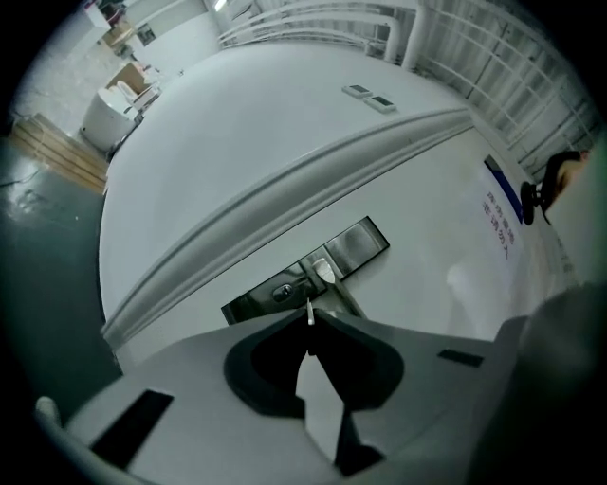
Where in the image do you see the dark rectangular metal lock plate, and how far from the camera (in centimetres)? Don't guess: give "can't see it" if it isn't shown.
(255,301), 23.6 cm
